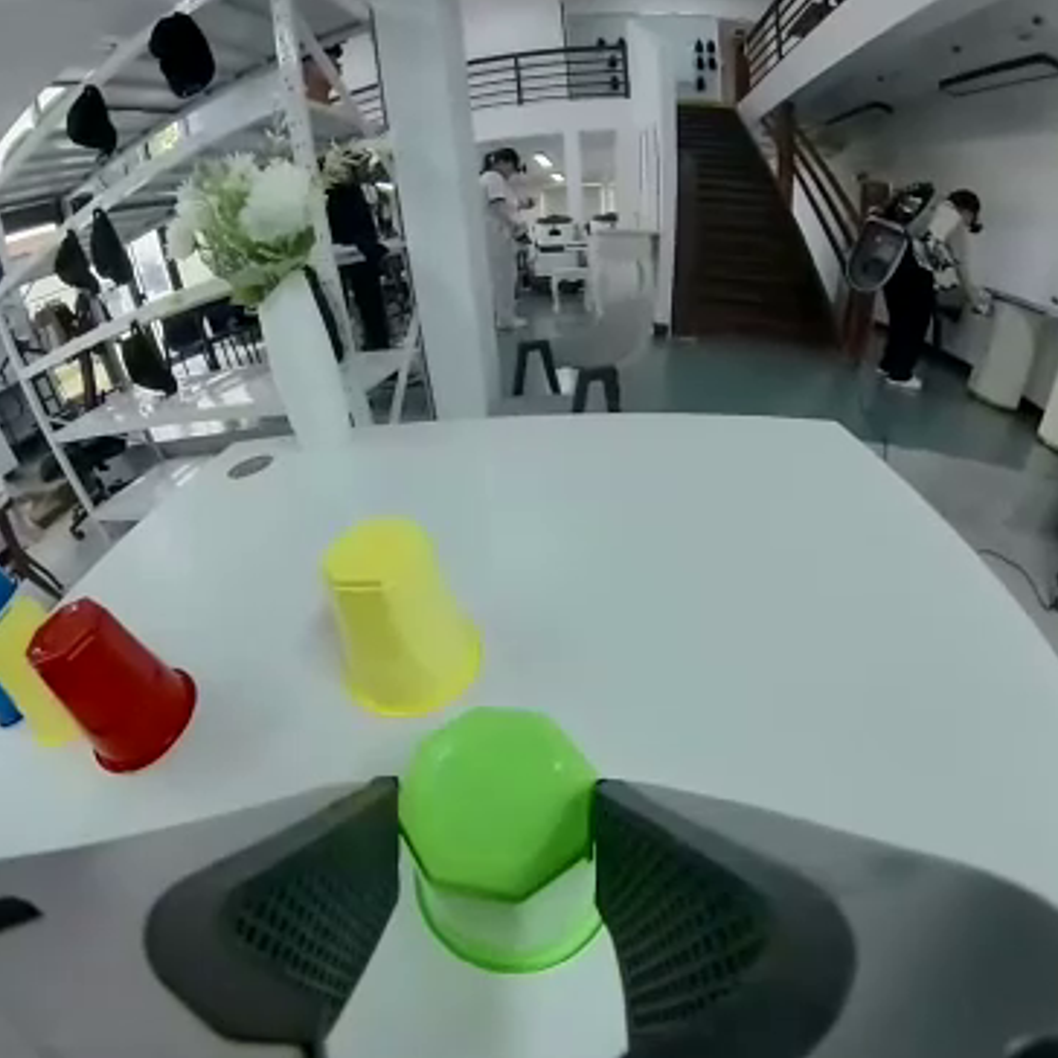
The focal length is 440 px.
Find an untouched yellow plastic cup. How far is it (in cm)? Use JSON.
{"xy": [411, 643], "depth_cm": 19.3}
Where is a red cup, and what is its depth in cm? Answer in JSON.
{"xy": [120, 690], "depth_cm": 17.4}
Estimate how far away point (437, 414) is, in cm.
169.8
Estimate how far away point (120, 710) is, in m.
0.174
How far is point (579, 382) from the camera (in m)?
1.145
